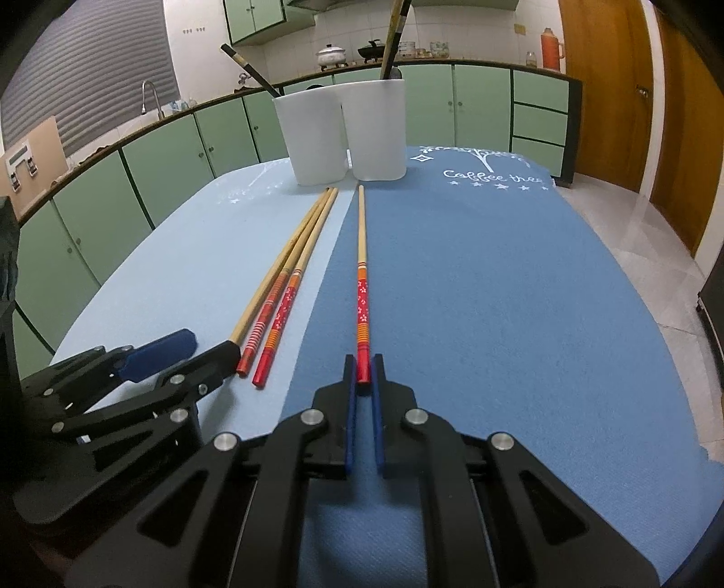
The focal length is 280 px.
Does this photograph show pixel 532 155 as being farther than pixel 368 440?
Yes

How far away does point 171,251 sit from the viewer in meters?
0.269

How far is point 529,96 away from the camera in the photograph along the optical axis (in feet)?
3.656

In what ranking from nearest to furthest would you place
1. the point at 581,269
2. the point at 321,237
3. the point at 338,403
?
1. the point at 338,403
2. the point at 581,269
3. the point at 321,237

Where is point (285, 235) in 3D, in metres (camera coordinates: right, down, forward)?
(-0.070, -0.055, 0.242)

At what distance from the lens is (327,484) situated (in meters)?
0.094

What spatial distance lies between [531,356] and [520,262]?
0.267 ft

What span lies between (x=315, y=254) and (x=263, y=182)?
0.245 m

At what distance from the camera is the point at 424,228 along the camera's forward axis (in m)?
0.220

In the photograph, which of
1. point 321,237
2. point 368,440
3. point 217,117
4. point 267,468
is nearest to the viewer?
point 267,468

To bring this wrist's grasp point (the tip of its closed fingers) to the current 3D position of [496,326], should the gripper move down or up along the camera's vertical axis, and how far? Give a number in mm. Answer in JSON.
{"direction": "up", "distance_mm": 20}

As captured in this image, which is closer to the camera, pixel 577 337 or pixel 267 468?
pixel 267 468

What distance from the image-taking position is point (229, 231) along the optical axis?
27.3 cm

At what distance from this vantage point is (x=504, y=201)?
0.809 feet

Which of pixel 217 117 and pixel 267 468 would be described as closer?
pixel 267 468

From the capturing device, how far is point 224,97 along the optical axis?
126.5cm

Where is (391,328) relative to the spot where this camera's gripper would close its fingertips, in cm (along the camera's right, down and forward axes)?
(1.4, -1.9, 2.1)

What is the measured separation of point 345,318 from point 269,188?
275mm

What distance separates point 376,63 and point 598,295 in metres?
1.948

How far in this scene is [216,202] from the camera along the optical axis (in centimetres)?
35.2

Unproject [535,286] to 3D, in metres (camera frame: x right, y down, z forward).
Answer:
(0.114, -0.006, 0.158)

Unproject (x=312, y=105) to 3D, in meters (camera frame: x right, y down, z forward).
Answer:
(-0.056, -0.210, 0.249)

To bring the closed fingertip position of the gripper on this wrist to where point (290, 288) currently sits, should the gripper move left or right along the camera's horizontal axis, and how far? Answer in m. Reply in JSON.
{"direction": "left", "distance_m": 0.049}

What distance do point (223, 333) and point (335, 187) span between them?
0.730ft

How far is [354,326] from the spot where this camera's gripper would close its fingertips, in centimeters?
3.3

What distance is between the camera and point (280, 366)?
0.461 feet

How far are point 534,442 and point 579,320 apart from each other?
0.087m
